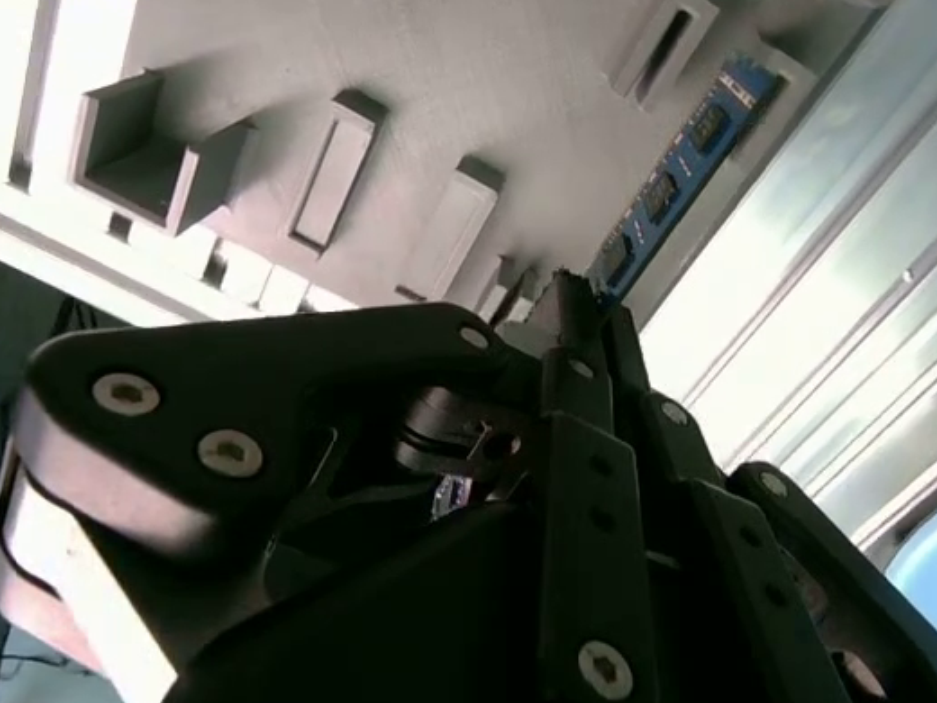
[request] how long is the thing, the grey holder block at pixel (352, 123)
A. 10 centimeters
B. 32 centimeters
C. 6 centimeters
D. 18 centimeters
[reply] C
[request] For the grey holder block at pixel (352, 123), is its width over 3 centimeters?
A. Yes
B. No
[reply] B
